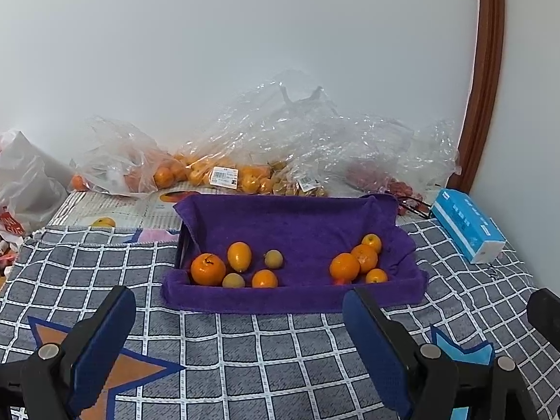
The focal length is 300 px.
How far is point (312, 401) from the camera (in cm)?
24.1
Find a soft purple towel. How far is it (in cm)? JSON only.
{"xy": [310, 230], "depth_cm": 47.8}
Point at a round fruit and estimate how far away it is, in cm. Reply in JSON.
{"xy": [208, 270], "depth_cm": 35.2}
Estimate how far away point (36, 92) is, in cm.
54.2
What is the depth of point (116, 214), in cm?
49.3
